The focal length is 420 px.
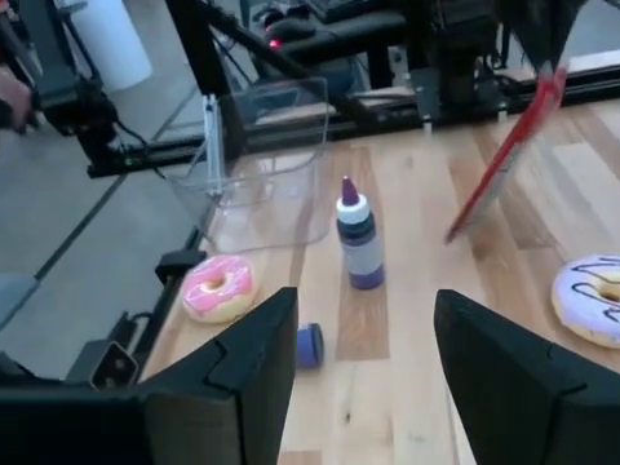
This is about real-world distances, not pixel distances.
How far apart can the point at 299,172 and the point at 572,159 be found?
344 mm

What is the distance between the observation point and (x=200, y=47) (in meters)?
0.604

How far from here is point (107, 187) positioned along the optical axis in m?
2.883

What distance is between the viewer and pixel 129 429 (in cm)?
3.6

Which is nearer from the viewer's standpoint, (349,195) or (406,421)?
(406,421)

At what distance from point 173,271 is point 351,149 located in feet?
1.038

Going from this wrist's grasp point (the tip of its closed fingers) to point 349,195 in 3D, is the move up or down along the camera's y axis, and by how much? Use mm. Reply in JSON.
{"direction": "up", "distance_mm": 51}

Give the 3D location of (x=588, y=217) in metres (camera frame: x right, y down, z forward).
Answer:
(0.287, -0.015, 0.417)

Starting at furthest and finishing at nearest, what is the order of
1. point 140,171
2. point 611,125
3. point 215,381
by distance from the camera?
point 140,171 > point 611,125 > point 215,381

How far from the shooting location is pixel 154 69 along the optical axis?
460.1 centimetres

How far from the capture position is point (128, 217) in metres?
2.505

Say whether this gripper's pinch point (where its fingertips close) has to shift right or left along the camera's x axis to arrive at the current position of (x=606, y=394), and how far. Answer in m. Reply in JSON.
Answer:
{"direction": "right", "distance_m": 0.025}

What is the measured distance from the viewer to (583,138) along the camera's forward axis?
1.728 feet

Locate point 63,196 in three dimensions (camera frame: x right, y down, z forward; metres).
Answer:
(-1.682, -0.244, 2.925)

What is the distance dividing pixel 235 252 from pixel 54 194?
3019 mm

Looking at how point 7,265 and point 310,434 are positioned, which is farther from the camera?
point 7,265

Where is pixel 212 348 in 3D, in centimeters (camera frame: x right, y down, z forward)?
(-1.7, 2.0, 7.2)

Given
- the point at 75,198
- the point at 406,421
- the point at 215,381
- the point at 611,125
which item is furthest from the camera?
the point at 75,198

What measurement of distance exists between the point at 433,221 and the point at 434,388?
20.7 cm

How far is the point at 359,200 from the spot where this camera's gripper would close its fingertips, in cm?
26.3

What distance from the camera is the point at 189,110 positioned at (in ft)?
11.681

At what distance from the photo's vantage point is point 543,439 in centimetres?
6.0

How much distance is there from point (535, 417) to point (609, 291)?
0.322 metres

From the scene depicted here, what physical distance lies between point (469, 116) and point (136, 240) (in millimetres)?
2061

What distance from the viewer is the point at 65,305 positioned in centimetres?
199.2

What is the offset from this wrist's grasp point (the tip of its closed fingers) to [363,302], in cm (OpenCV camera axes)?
(3.7, 4.9, 29.3)
